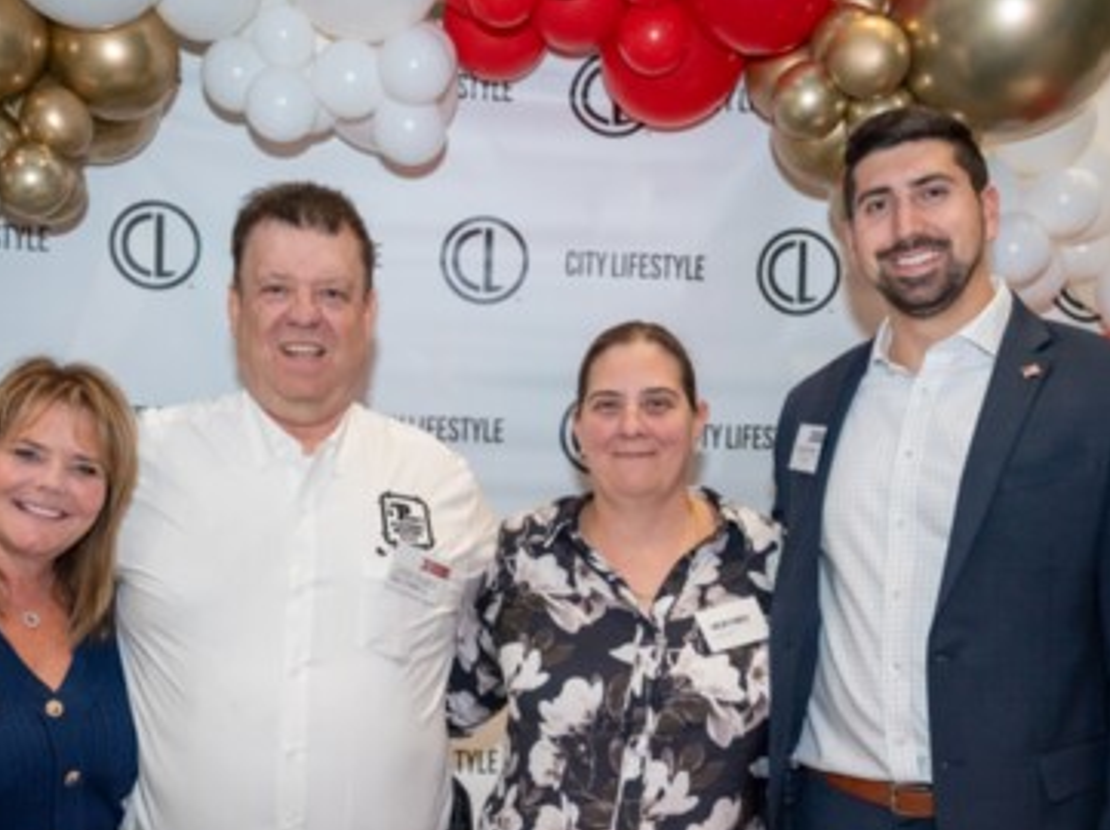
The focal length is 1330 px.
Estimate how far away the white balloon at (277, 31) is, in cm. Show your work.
Edge pixels: (245, 35), (317, 35)
Physical span ≈ 14.5 cm
Span in pixels = 317 - 245 = 72 px
Depth = focal length × physical span / span in pixels = 1330 × 14.5 / 72 = 267.8 cm
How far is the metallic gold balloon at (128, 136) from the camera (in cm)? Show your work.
Edge pixels: (87, 163), (170, 101)
Physical span ≈ 21.2 cm
Span in pixels = √((170 - 87)² + (163 - 101)²) = 104 px
Depth = focal length × physical span / span in pixels = 1330 × 21.2 / 104 = 271.1 cm
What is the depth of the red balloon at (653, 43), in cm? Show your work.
Edge pixels: (613, 38), (691, 38)
Physical span ≈ 16.0 cm
Span in pixels = 691 - 613 = 78 px
Depth = focal length × physical span / span in pixels = 1330 × 16.0 / 78 = 272.8 cm
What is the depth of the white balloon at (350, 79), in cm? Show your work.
Edge pixels: (346, 40), (346, 120)
Physical span ≈ 16.3 cm
Span in pixels = 120 - 40 = 80 px
Depth = focal length × physical span / span in pixels = 1330 × 16.3 / 80 = 271.0 cm
